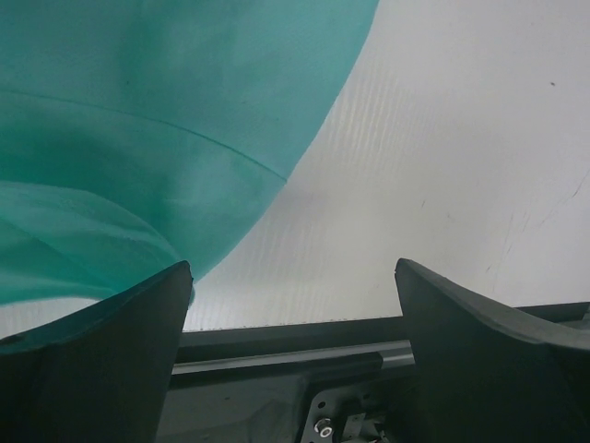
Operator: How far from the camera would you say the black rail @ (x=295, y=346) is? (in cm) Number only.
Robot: 25.1
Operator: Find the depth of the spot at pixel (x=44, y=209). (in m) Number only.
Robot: 0.151
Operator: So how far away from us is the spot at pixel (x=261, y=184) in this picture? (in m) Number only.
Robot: 0.192
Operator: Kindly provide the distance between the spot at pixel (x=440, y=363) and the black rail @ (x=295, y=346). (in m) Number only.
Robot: 0.158
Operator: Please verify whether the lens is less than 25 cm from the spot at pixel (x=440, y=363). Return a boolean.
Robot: True
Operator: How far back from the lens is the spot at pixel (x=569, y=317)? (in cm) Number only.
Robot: 38.5
